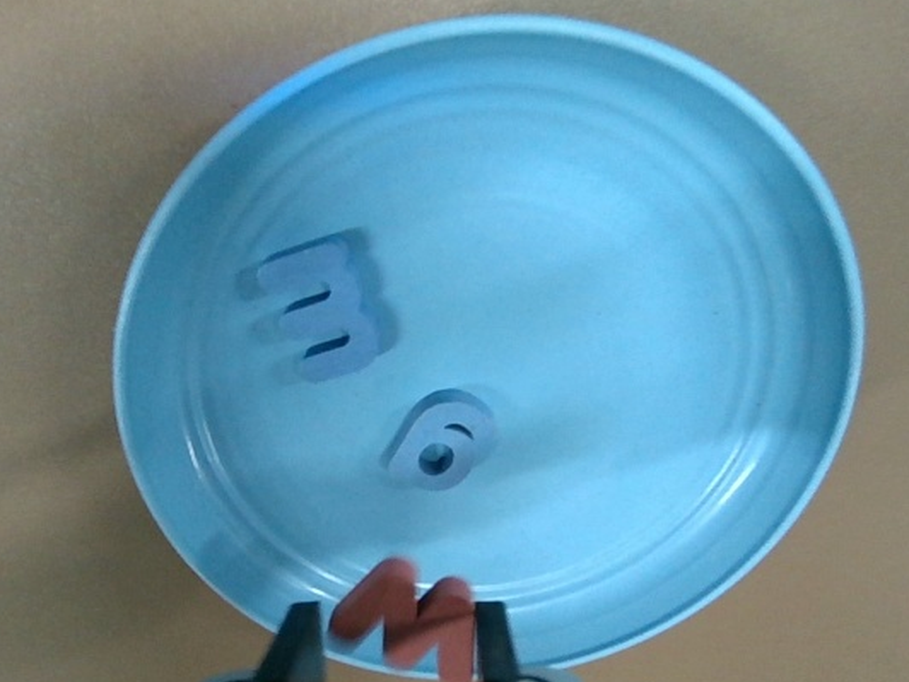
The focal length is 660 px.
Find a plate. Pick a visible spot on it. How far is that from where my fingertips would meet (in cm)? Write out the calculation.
Where the fingertips would meet: at (397, 633), depth ≈ 16.4 cm
Plate: at (586, 243), depth ≈ 17.6 cm
Forward = object depth - fingertip depth = 17.6 - 16.4 = 1.2 cm
Right of the fingertips ≈ 5.0 cm
Down from the fingertips ≈ -9.9 cm
Total distance = √(forward² + right² + down²) = √(1.2² + 5.0² + (-9.9)²) = 11.2 cm
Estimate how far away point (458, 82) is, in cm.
15.1
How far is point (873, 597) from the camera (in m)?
0.26
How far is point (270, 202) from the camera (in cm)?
16.3
